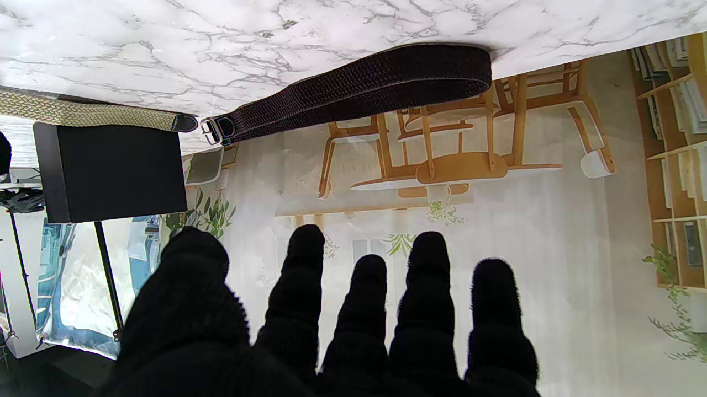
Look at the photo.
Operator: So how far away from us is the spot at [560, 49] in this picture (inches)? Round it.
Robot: 13 in
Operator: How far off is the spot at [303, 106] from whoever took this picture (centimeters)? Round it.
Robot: 36 cm
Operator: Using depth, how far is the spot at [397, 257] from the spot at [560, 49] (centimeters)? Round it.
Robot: 46 cm
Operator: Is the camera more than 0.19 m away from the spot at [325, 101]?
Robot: Yep
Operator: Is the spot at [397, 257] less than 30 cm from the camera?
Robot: Nope
